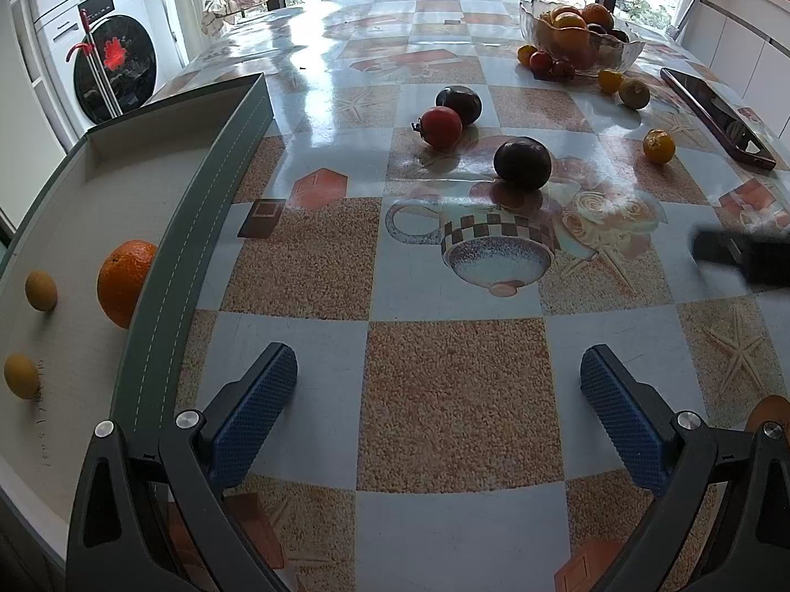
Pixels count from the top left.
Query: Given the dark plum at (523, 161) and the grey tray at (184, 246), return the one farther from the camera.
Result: The dark plum
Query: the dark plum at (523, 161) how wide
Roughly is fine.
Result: 1 inch
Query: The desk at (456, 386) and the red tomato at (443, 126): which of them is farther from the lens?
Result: The red tomato
